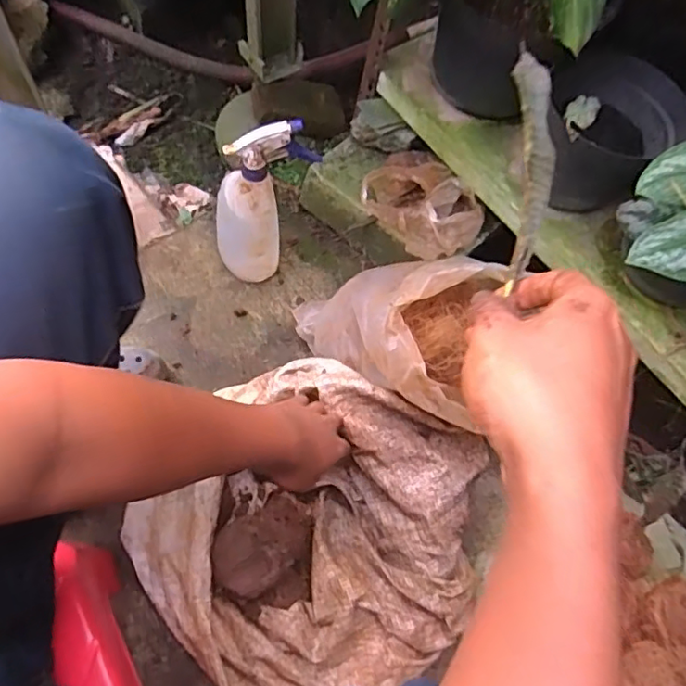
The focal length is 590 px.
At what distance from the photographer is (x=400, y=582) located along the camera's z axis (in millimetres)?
640

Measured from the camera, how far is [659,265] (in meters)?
0.528

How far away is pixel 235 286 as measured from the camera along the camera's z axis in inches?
34.05

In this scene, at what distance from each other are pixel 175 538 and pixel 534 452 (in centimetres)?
48.0

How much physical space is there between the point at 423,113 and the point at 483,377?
0.689 metres

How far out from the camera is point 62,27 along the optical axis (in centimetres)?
112.0

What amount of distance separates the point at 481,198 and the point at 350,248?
199 mm

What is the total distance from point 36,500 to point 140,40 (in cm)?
114.0

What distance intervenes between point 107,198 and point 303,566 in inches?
18.15

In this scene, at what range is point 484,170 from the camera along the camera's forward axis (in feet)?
2.731

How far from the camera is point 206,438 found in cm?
37.5

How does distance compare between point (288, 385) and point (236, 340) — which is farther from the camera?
point (236, 340)

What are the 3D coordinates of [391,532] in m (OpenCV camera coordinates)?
(0.053, 0.215, 0.663)

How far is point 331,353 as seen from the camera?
72.1 centimetres

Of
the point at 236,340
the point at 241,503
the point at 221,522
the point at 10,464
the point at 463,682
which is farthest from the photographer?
the point at 236,340

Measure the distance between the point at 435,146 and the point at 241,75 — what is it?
0.520m

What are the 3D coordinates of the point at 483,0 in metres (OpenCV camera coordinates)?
(0.175, -0.434, 0.784)

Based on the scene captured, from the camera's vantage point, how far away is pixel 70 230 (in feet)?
1.129

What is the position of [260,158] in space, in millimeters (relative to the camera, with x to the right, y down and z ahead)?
(-100, -219, 698)

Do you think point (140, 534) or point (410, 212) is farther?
point (410, 212)

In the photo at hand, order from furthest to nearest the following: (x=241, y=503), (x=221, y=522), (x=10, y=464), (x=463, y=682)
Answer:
(x=241, y=503), (x=221, y=522), (x=10, y=464), (x=463, y=682)

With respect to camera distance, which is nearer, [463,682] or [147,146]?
[463,682]

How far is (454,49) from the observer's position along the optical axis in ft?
2.713
